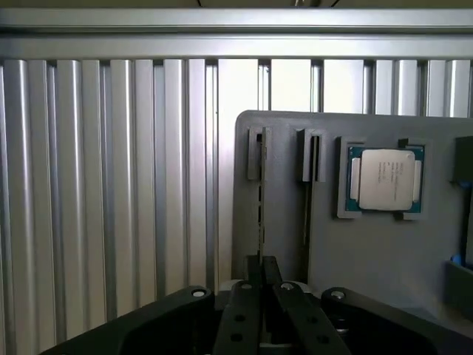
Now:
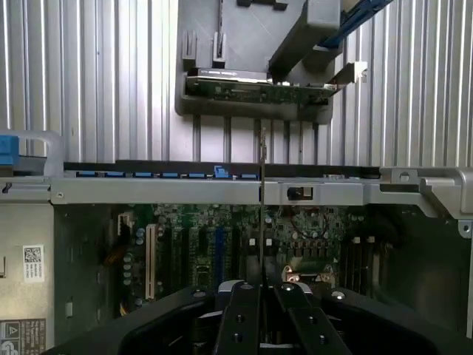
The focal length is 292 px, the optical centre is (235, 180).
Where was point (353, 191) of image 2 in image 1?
out of view
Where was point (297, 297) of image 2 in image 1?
on the gripper
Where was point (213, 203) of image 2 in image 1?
out of view
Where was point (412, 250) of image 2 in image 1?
out of view
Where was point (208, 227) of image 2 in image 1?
out of view
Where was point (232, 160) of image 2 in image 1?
out of view
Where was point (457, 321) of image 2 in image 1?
out of view
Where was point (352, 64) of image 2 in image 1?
out of view
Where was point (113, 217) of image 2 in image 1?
out of view
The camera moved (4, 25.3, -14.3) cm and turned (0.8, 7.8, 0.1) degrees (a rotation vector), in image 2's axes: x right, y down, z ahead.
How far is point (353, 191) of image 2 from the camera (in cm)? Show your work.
Match in image 1: out of view, so can't triangulate
Depth by eye ≈ 22.2 cm
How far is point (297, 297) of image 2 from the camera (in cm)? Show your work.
Match in image 1: it moves with the camera, so can't triangulate
Depth by eye ≈ 10.1 cm
